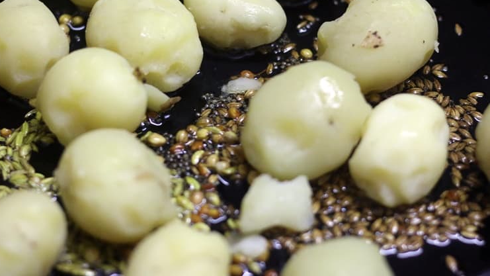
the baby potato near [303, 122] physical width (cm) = 4
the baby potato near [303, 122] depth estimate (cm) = 29
